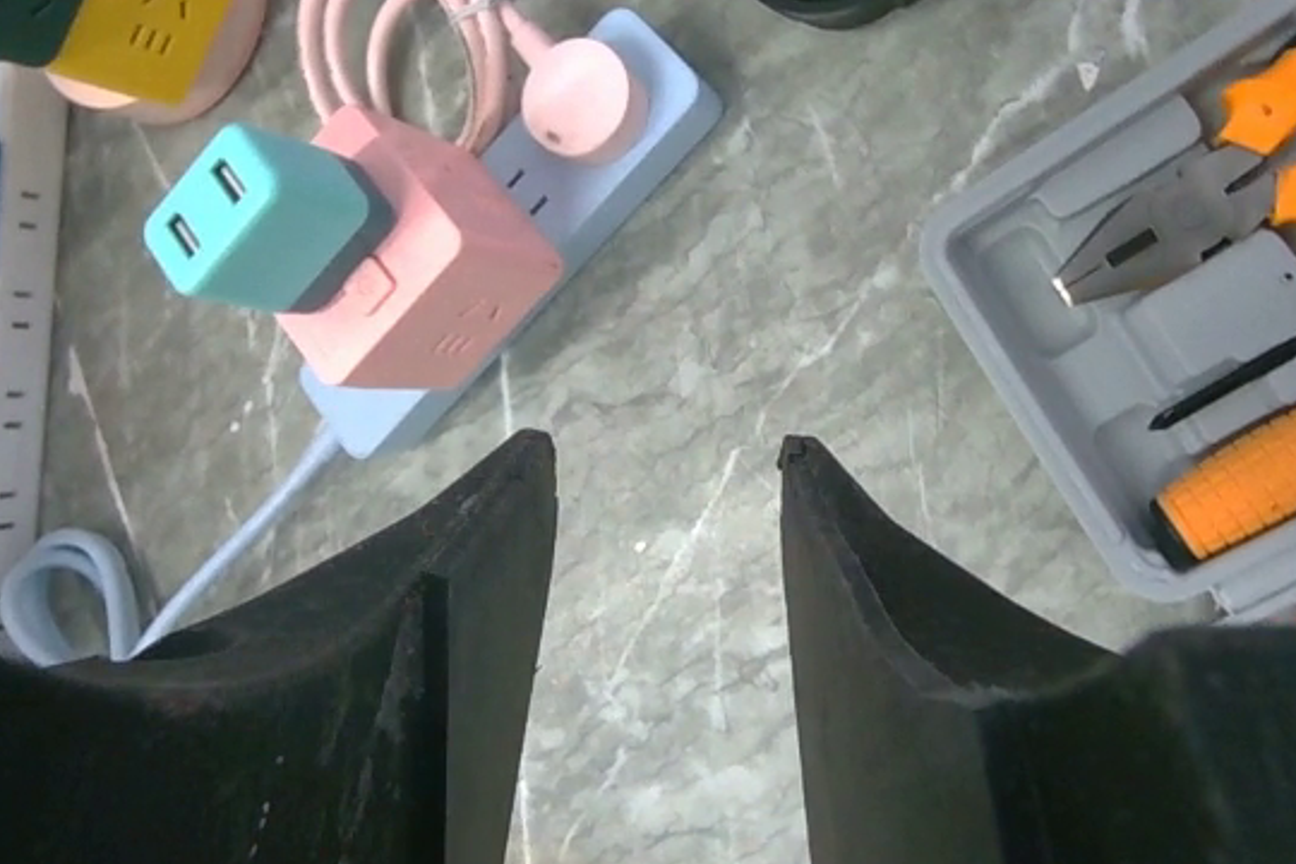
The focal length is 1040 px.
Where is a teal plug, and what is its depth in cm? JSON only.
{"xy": [270, 219], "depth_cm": 24.5}
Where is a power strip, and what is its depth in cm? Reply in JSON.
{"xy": [582, 198], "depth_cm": 32.8}
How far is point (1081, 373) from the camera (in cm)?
29.1
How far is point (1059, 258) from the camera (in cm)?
29.6
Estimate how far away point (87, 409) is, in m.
0.44
